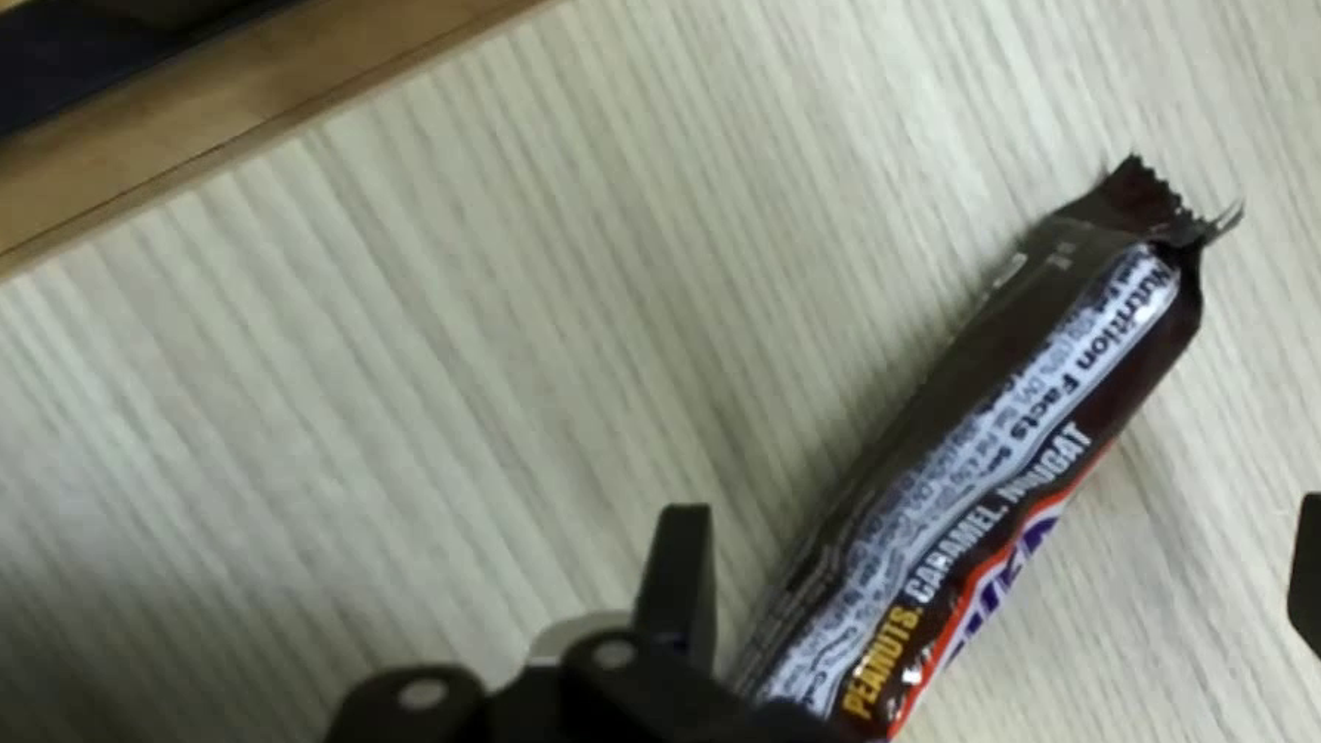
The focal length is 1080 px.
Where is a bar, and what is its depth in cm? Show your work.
Pixel: (975, 467)
Edge pixels: (910, 394), (1063, 506)
Span in pixels = √((1063 - 910)² + (506 - 394)²) = 190 px
Actual span ≈ 3.0 cm
Depth = focal length · actual span / span in pixels = 1080 · 3.0 / 190 = 17.1 cm
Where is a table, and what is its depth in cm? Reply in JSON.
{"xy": [334, 371], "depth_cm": 17.3}
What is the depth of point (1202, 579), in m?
0.196
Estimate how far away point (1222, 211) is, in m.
0.184
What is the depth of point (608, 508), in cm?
18.2
